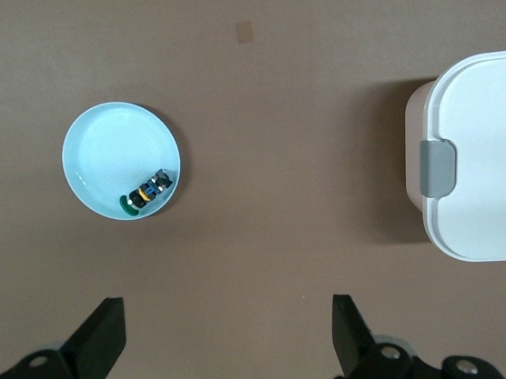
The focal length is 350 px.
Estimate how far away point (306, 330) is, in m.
0.601
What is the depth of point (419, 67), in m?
0.513
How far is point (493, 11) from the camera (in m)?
0.495
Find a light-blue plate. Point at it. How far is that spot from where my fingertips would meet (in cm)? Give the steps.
Where the fingertips would meet: pixel (230, 302), depth ~ 16.4 cm
Light-blue plate: pixel (106, 152), depth ~ 55.5 cm
Ahead = object depth - fingertip depth = 55.5 - 16.4 = 39.1 cm
Right of the fingertips ~ -22.2 cm
Down from the fingertips ~ -8.9 cm
Straight-line distance = sqrt(ahead**2 + right**2 + down**2) = sqrt(39.1**2 + (-22.2)**2 + (-8.9)**2) = 45.8 cm
